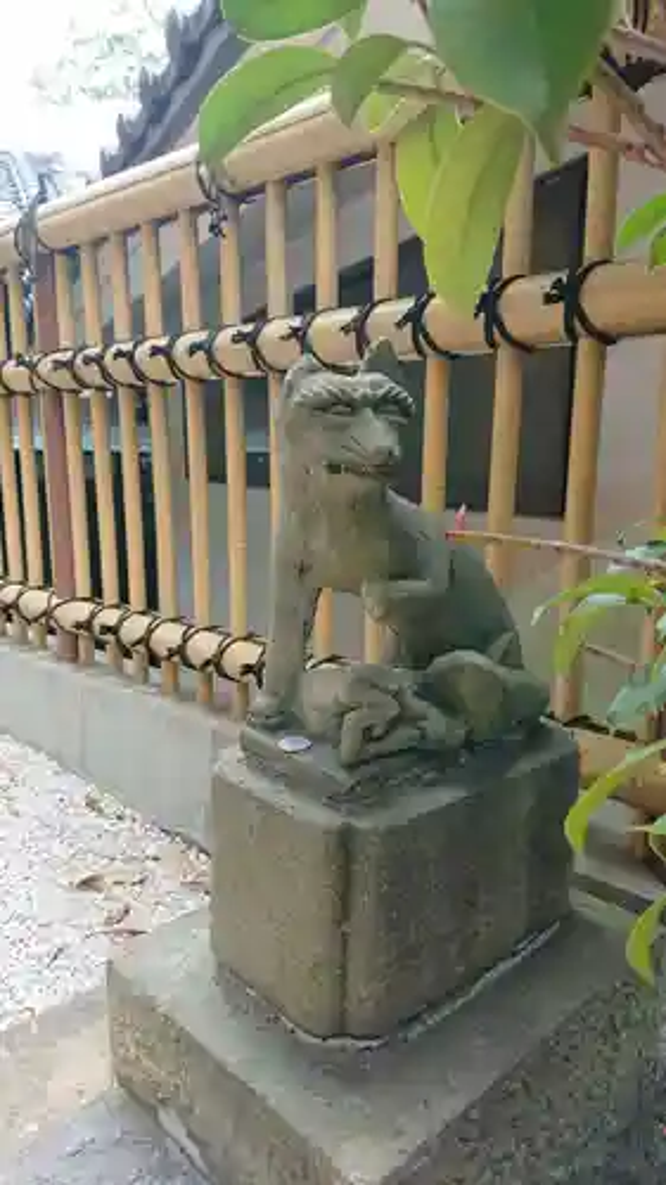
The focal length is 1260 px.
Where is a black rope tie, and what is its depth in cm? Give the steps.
Position in the image: (574, 304)
Opposite edges: (572, 268), (600, 344)
Apparent span = √((600 - 572)² + (344 - 268)²) = 81 px
Actual span ≈ 10.0 cm
Distance from the camera = focal length × actual span / apparent span = 1260 × 10.0 / 81 = 155.6 cm
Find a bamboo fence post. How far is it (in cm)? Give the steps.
Position in the image: (588, 392)
Opposite edges: (565, 719), (607, 103)
Apparent span = √((607 - 565)² + (719 - 103)²) = 617 px
Actual span ≈ 79.7 cm
Distance from the camera = focal length × actual span / apparent span = 1260 × 79.7 / 617 = 162.8 cm
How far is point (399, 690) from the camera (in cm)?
130.7
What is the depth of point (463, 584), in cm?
136.8
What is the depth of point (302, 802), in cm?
128.6
